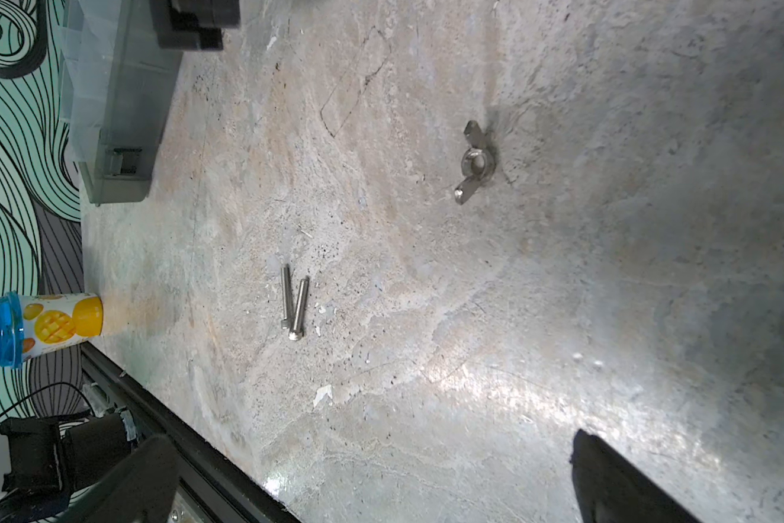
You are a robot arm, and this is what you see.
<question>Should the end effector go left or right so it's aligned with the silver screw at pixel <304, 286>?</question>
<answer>My answer: left.</answer>
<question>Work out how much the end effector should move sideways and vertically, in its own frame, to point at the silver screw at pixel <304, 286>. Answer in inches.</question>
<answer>It's 1.4 in to the left and 1.7 in down in the gripper's frame.</answer>
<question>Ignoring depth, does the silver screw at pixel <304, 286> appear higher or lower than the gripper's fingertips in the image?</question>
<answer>The silver screw at pixel <304, 286> is higher in the image.</answer>
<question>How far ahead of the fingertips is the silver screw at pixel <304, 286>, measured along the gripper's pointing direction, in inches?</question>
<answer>5.3 in along the approach axis.</answer>
